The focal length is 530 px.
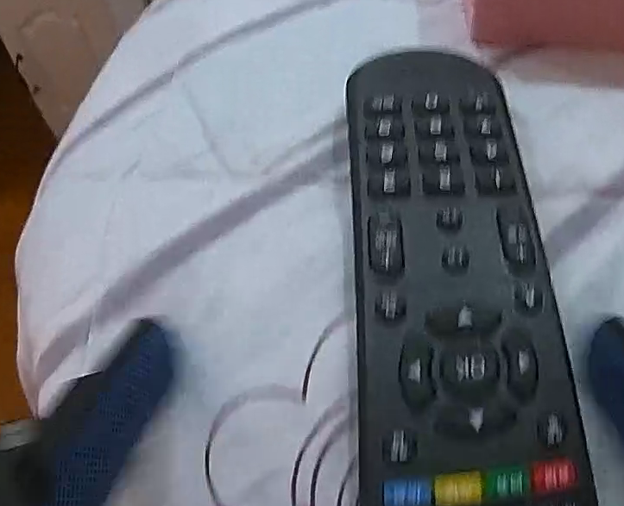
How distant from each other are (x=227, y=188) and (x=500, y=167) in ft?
0.235

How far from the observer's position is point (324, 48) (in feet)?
0.569

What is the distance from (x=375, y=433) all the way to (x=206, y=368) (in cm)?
4.2

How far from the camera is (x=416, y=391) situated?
0.309ft

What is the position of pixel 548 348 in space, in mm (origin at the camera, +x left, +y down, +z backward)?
(-45, 20, -95)

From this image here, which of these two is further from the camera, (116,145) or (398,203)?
(116,145)

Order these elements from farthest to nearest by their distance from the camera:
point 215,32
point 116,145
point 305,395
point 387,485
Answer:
point 215,32 > point 116,145 > point 305,395 > point 387,485

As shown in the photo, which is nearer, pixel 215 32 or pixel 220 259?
pixel 220 259

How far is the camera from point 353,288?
121mm

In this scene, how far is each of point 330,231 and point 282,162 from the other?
2.7cm

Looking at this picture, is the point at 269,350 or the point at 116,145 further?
the point at 116,145

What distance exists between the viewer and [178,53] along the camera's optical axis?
0.181 meters

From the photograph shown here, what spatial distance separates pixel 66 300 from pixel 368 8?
14.7cm

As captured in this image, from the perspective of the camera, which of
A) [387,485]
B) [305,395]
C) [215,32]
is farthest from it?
[215,32]

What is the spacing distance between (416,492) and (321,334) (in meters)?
0.043

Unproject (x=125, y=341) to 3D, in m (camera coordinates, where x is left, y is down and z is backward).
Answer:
(0.038, 0.019, -0.104)

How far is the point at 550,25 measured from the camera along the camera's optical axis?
160 millimetres

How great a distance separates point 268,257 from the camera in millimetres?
129

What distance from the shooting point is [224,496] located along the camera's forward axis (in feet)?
0.328

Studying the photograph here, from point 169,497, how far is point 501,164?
0.108m

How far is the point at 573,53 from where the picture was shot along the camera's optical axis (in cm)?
16.2

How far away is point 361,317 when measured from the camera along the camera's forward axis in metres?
0.106

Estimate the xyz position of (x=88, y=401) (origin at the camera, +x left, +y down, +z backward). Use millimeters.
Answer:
(40, 27, -87)
